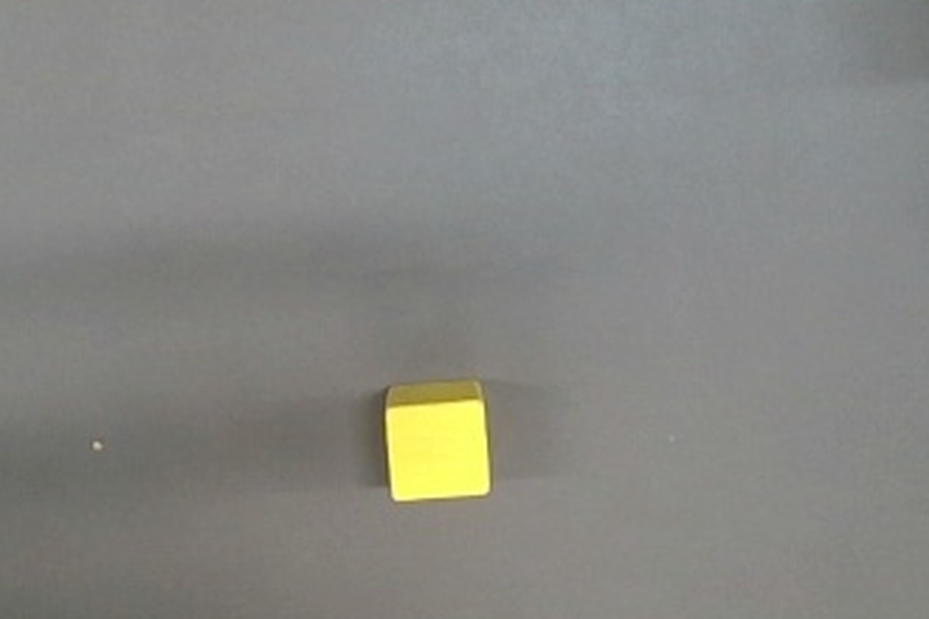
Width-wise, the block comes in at 5.2 centimetres.
